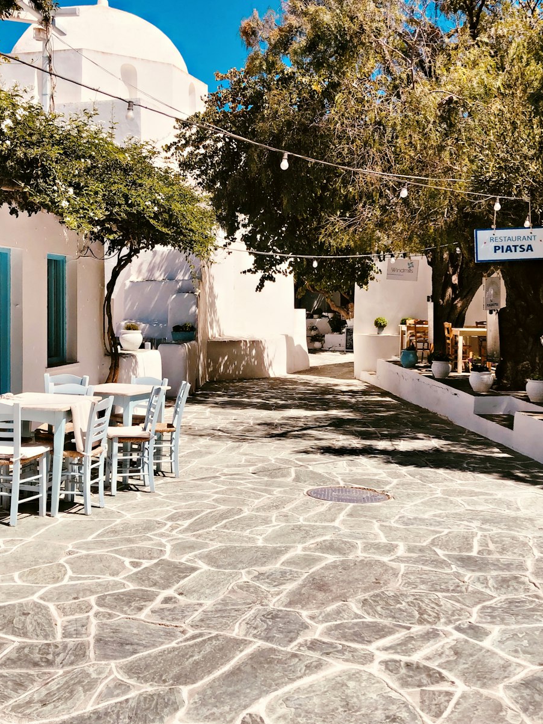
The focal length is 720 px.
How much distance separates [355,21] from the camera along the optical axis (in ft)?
44.9

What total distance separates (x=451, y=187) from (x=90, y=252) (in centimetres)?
594

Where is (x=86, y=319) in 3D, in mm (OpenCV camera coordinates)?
(-2897, -673, 11127)

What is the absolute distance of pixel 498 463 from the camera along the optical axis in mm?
9300

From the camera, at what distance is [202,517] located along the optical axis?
254 inches

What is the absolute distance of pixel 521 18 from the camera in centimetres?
1202

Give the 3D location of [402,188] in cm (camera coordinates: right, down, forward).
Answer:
(234, -310, 1285)

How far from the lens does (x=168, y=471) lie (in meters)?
8.54

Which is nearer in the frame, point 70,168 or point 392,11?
point 70,168

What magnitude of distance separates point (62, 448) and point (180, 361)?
9.95m

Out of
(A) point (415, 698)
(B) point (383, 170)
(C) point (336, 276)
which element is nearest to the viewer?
(A) point (415, 698)

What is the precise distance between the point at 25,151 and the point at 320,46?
8.70 meters

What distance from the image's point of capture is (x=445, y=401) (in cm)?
1400

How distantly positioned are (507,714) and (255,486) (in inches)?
183

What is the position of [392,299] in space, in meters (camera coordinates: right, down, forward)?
(4.03, -2.10, 24.02)

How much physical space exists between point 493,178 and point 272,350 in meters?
11.4

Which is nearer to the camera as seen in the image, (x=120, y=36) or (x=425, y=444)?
(x=425, y=444)

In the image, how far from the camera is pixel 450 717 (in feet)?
10.6

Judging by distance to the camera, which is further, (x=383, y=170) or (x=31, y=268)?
(x=383, y=170)

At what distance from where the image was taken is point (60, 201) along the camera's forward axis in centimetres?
718

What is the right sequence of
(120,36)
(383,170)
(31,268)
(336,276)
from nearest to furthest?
(31,268), (383,170), (336,276), (120,36)

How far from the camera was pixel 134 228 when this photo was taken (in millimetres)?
10040

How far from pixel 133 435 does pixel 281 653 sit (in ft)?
12.4
